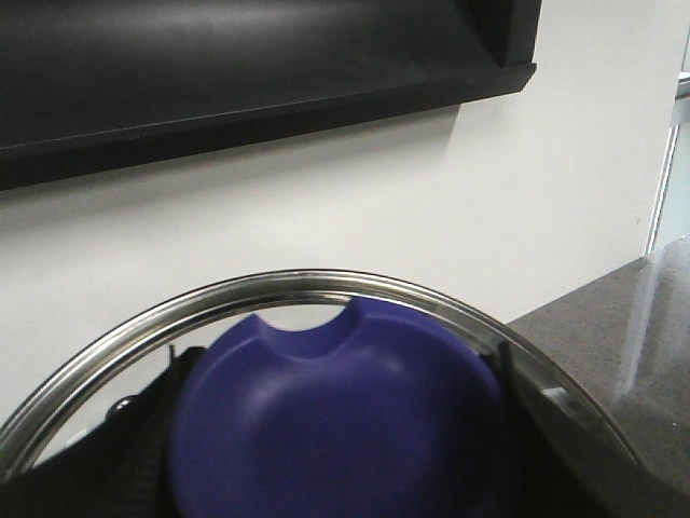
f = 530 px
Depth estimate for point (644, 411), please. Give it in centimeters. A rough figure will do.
approx. 52 centimeters
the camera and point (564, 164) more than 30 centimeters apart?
yes
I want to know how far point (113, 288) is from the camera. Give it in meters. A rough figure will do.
approx. 0.38 meters
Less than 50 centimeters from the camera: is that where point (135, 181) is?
yes
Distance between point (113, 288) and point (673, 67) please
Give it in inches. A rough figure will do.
approx. 28 inches
